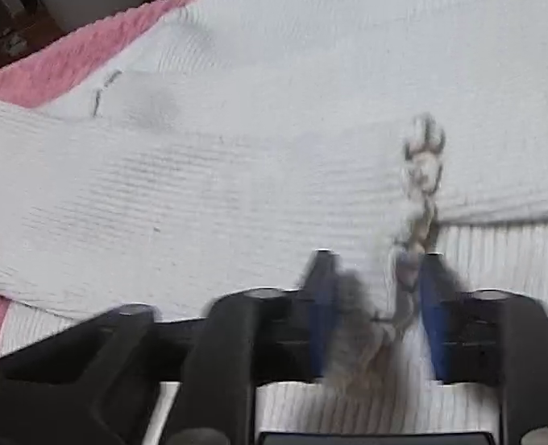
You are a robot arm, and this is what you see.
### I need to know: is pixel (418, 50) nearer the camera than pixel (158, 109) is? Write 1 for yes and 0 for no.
1

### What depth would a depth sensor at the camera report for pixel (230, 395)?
0.074 metres.

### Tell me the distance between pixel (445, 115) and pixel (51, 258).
0.175 metres.

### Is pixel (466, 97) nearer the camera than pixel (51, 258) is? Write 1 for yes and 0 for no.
1

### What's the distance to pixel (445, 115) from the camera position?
0.194 metres.

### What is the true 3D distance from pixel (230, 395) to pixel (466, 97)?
0.154 metres.

